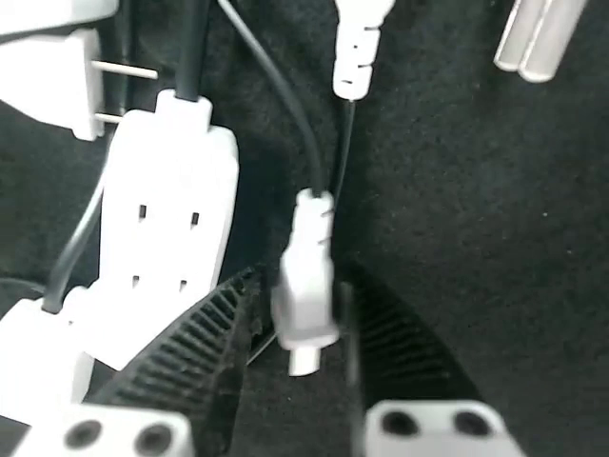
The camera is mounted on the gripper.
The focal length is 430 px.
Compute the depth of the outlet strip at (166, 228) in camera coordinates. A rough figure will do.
around 5 in

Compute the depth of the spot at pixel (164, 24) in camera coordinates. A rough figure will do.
around 4 in

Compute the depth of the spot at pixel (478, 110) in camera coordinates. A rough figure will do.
around 5 in

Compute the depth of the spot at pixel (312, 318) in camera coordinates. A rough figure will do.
around 5 in

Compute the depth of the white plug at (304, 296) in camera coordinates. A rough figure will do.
around 5 in

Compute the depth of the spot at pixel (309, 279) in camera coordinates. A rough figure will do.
around 5 in

